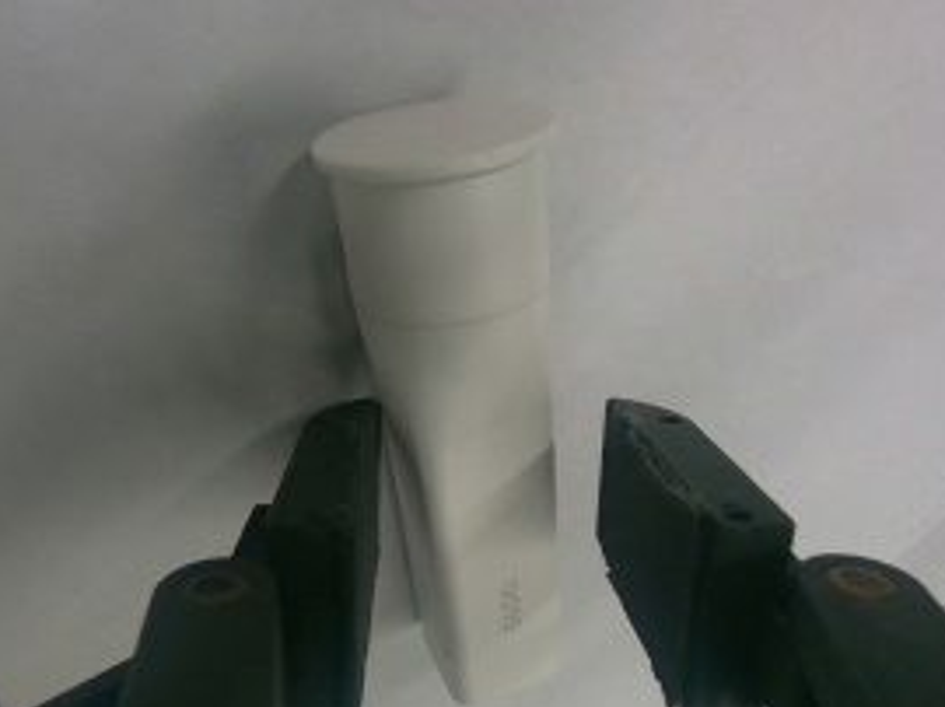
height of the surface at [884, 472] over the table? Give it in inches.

0.0

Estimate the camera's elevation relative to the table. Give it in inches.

4.0

